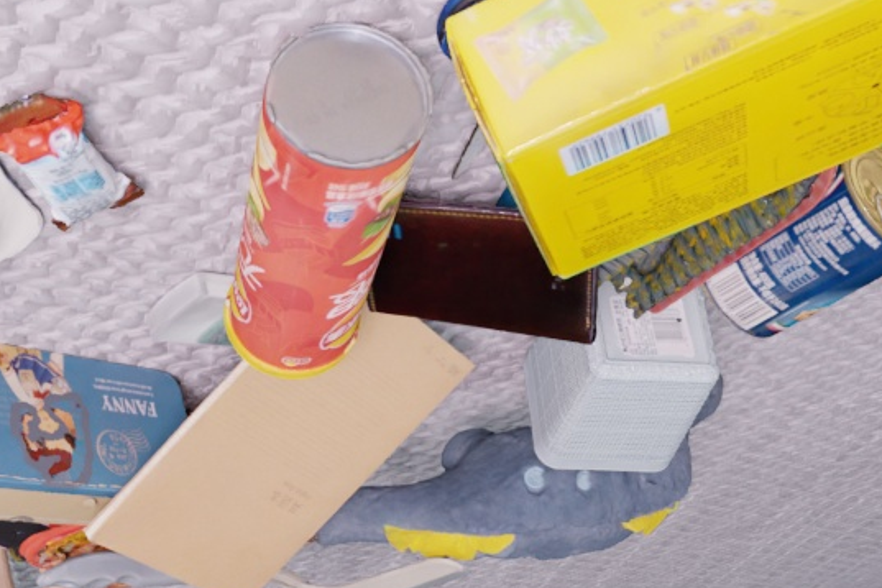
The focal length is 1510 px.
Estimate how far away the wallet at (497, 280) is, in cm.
76.9
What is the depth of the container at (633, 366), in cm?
93.1
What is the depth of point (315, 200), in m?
0.657
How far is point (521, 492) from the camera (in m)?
0.977
